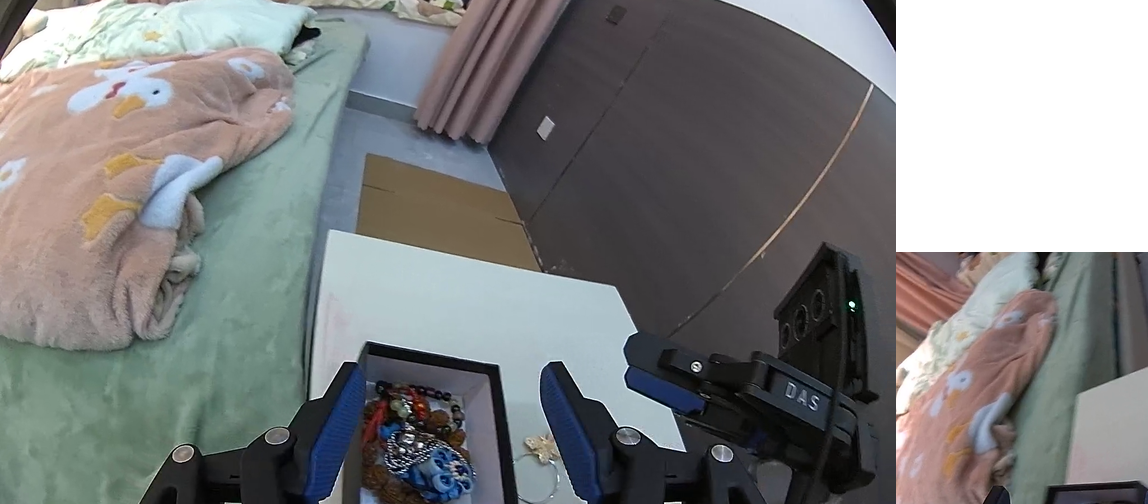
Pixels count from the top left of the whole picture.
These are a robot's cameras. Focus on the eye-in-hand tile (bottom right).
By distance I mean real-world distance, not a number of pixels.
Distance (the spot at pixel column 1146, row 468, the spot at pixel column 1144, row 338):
65cm.
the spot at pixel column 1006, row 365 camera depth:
61cm.
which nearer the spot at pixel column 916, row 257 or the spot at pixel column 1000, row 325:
The spot at pixel column 1000, row 325.
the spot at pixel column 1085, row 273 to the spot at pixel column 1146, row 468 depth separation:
48cm.
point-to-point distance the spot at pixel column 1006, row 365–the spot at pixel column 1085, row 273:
35cm.
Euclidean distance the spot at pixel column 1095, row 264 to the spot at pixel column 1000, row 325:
35cm.
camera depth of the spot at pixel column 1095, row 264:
77cm.
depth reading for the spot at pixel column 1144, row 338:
81cm.
